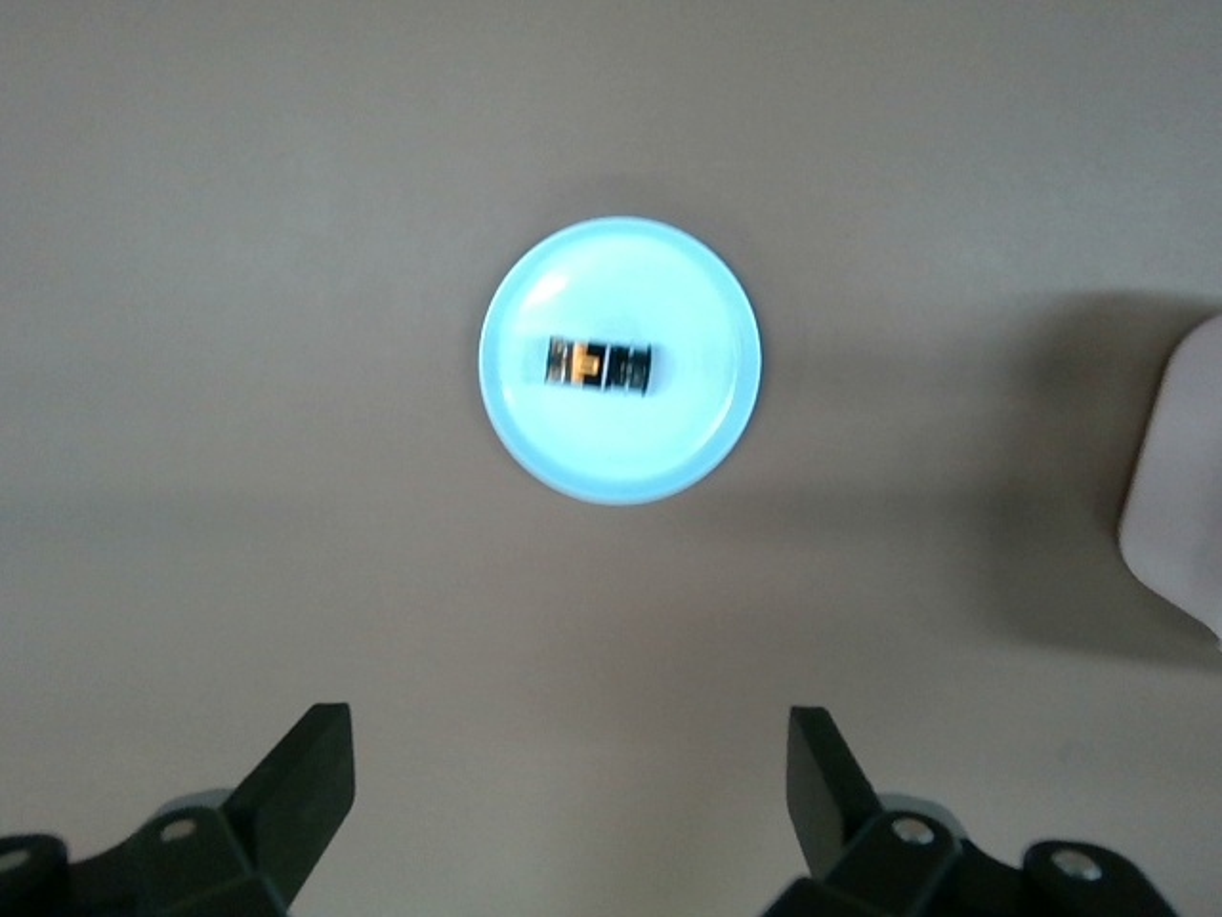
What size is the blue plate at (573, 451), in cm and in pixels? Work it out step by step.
True span ≈ 18.8 cm
Opposite edges: (619, 218), (619, 503)
Apparent span = 503 − 218 = 285 px
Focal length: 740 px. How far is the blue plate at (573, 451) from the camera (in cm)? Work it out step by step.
Distance = focal length × true span / apparent span = 740 × 18.8 / 285 = 48.8 cm
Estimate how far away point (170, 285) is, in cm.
50.2
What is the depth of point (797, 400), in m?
0.509
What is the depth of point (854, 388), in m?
0.505
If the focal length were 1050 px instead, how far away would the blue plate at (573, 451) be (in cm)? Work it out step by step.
Distance = focal length × true span / apparent span = 1050 × 18.8 / 285 = 69.3 cm
